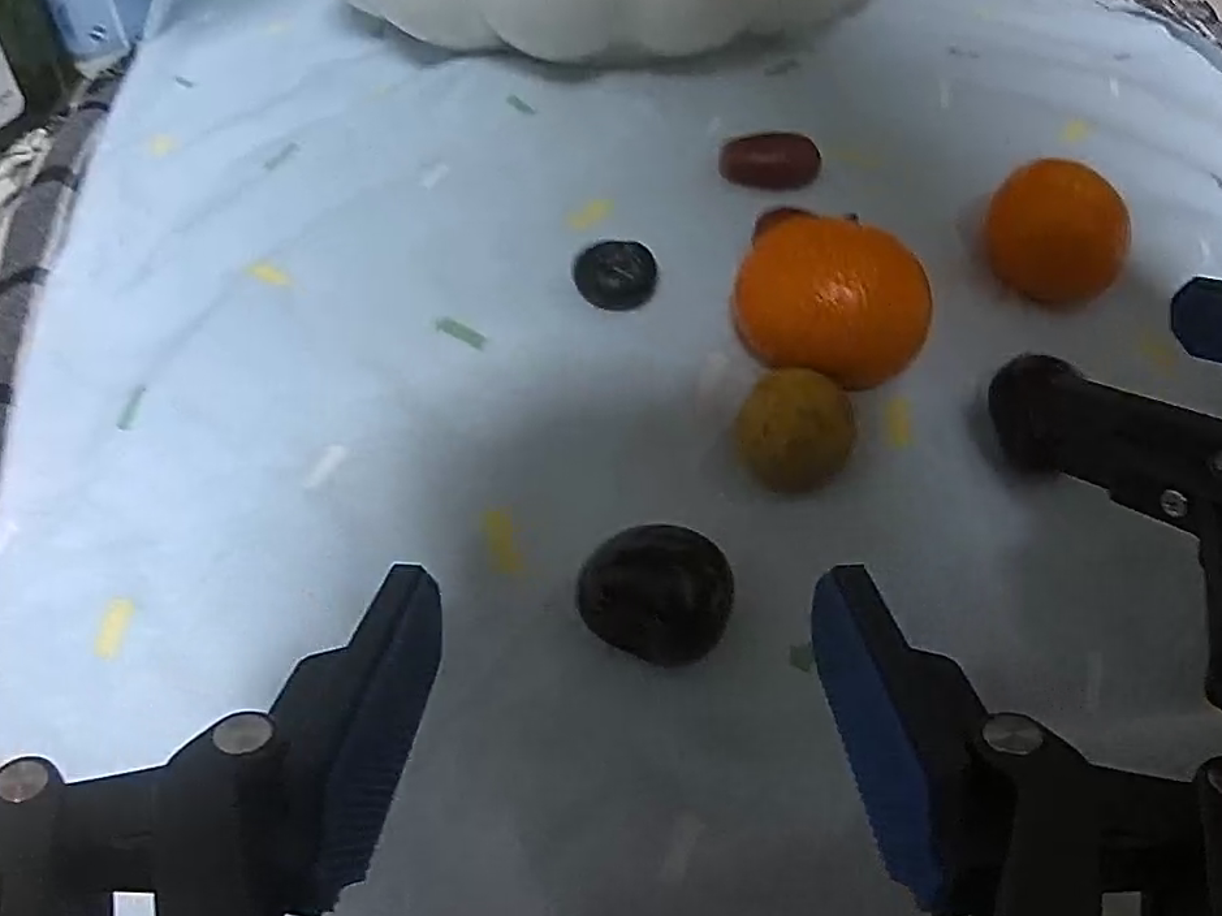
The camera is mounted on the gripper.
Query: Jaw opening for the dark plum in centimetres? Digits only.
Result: 2.9
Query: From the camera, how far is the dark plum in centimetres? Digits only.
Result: 14.3
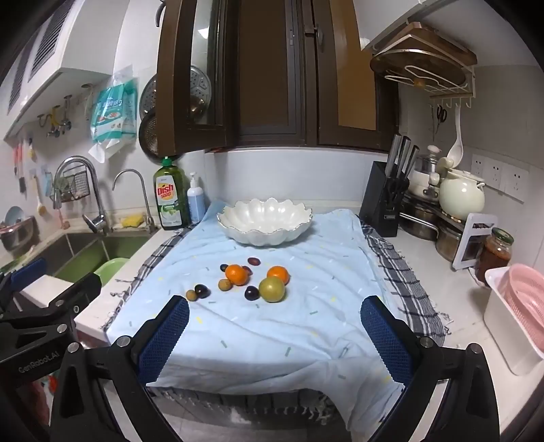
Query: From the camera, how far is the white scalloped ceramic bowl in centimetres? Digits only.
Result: 72.4
